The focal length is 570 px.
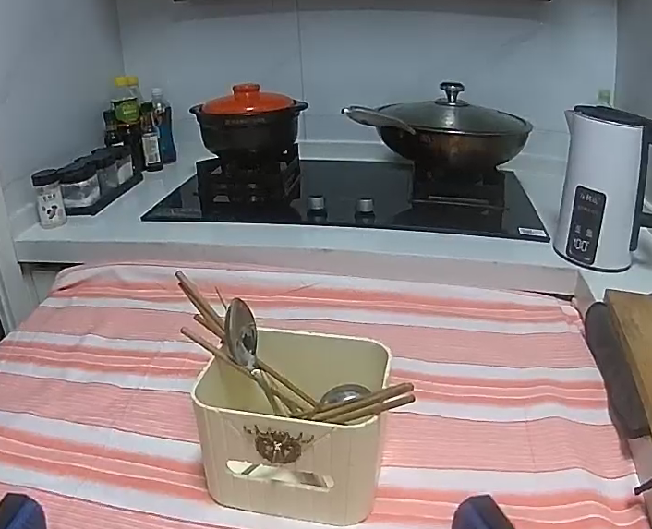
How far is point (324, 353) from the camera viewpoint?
21.61 inches

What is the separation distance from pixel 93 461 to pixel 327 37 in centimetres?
112.1

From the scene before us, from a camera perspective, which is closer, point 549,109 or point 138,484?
point 138,484

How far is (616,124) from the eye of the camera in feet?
2.459

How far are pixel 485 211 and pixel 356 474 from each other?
0.718 m

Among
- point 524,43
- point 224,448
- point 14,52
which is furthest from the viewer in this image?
point 524,43

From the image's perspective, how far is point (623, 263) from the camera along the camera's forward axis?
2.726 ft

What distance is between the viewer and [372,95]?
1.364m

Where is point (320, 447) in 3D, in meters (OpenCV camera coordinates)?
(-0.002, 0.145, 0.438)

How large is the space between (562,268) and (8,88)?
3.436 ft

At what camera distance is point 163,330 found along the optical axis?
784 mm

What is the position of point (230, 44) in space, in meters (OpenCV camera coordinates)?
(-0.226, -0.564, 1.357)

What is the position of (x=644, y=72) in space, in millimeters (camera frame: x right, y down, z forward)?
(692, -428, 1038)

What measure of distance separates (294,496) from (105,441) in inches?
9.36

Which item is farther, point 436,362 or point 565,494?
point 436,362

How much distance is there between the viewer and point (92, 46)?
1.238 meters

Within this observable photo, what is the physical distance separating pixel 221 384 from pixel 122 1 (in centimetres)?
124.0

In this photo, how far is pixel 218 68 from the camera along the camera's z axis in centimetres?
138.7

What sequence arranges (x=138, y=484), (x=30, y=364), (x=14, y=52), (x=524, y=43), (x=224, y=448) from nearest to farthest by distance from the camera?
(x=224, y=448), (x=138, y=484), (x=30, y=364), (x=14, y=52), (x=524, y=43)

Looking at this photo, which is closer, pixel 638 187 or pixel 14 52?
pixel 638 187

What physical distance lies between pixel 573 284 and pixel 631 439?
0.372m

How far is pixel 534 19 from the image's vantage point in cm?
121.4

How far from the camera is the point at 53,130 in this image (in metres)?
1.111
